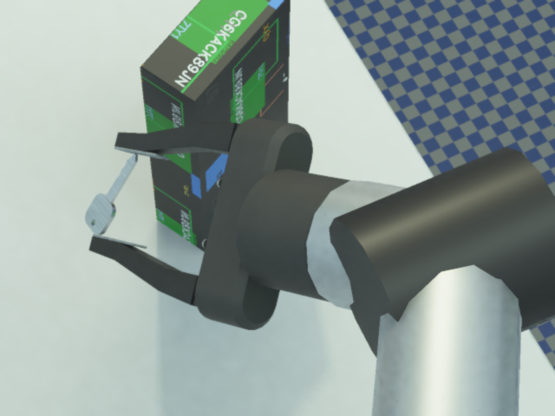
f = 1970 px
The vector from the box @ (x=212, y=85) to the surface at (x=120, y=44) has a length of 0.8 feet.
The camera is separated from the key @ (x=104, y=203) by 3.8 feet.
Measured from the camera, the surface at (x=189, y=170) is 3.9 feet away.
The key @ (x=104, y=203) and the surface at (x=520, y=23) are 3.6 feet apart.
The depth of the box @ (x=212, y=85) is 3.7 feet.
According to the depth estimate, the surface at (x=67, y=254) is 4.2 feet from the camera.
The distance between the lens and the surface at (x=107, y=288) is 4.2 feet.
